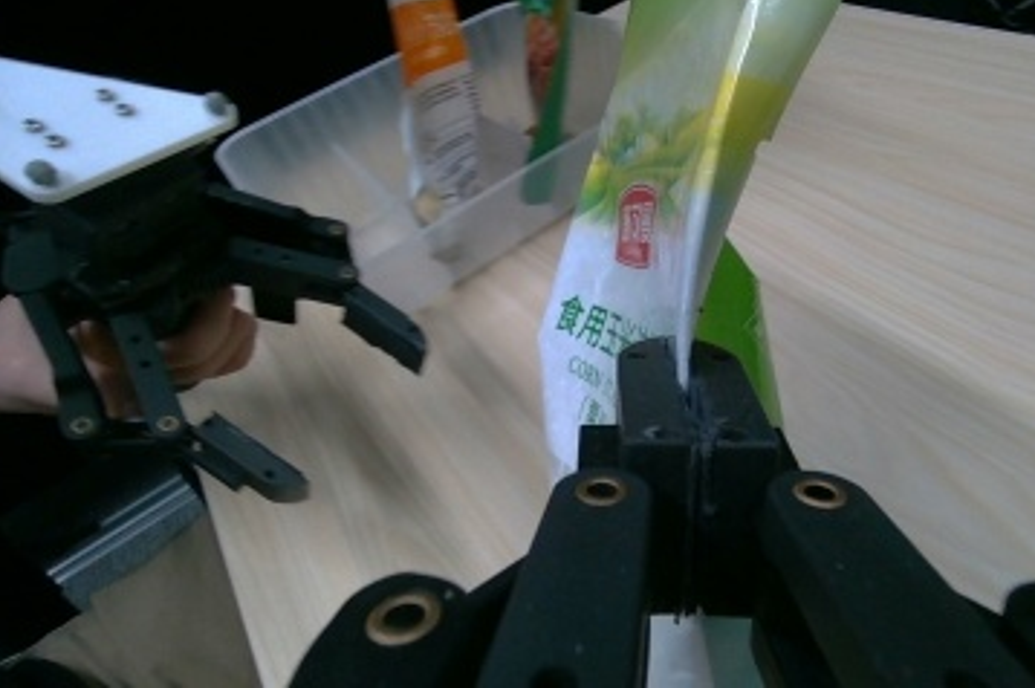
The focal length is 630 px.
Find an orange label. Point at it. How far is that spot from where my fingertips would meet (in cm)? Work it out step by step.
Where the fingertips would meet: at (659, 378), depth ≈ 11.2 cm
Orange label: at (429, 39), depth ≈ 35.8 cm
Ahead = object depth − fingertip depth = 35.8 − 11.2 = 24.6 cm
Right of the fingertips ≈ -11.2 cm
Down from the fingertips ≈ -18.0 cm
Distance = √(ahead² + right² + down²) = √(24.6² + (-11.2)² + (-18.0)²) = 32.5 cm
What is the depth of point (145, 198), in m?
0.219
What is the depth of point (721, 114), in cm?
8.3
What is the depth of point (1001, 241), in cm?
31.7
